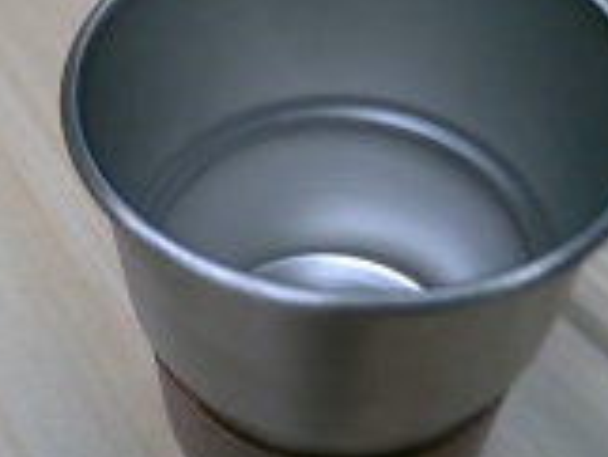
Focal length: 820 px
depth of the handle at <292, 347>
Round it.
not in frame

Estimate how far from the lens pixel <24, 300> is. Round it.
19 centimeters

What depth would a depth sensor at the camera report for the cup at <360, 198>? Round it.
18 centimeters

